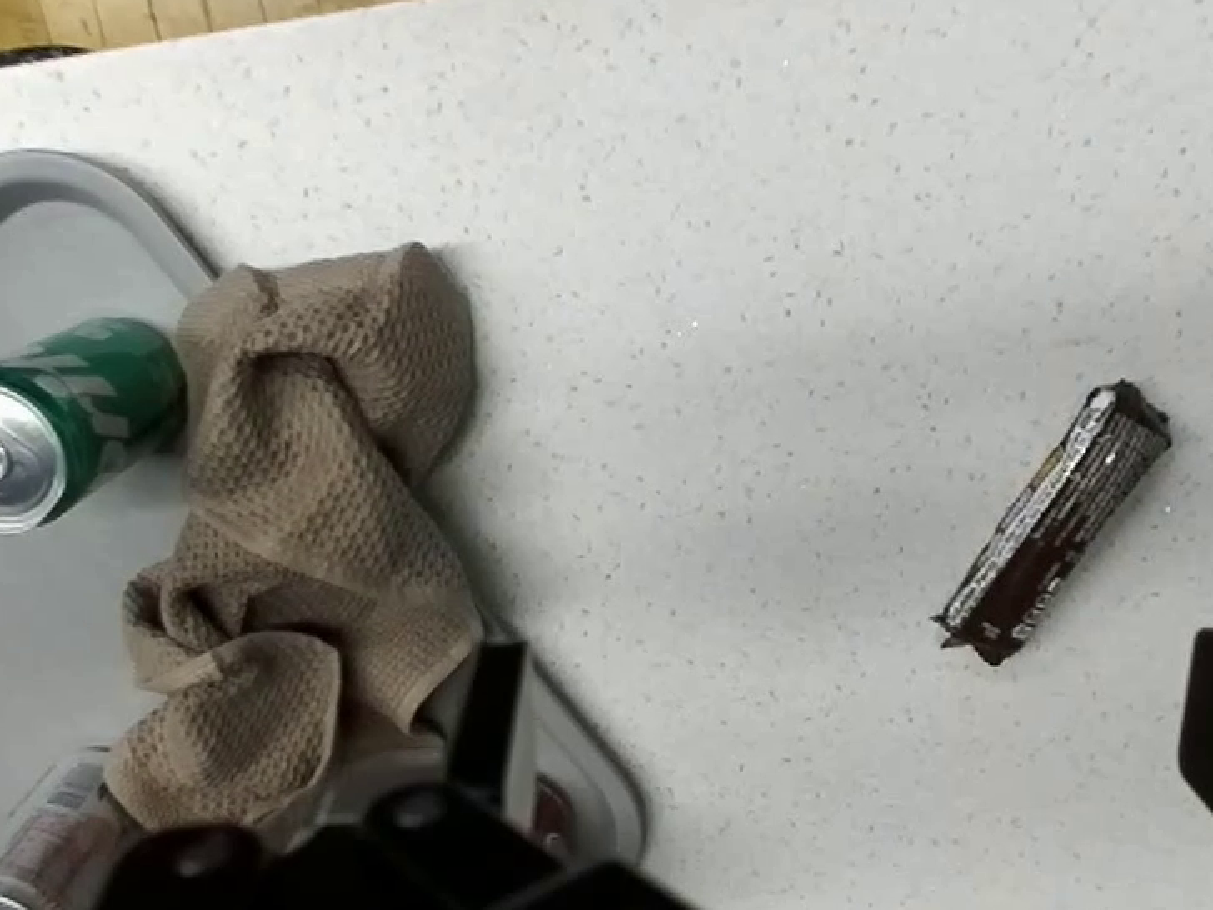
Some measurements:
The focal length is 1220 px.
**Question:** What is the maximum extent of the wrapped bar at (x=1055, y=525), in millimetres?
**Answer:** Probably 122 mm.

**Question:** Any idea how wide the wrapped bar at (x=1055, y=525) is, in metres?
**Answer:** 0.033 m or so.

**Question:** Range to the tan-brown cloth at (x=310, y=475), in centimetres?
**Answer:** About 45.2 cm.

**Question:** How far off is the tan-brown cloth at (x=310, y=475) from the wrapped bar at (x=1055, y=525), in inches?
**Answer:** They're about 11.4 in apart.

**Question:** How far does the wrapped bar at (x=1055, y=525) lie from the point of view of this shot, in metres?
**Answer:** Looks like 0.481 m.

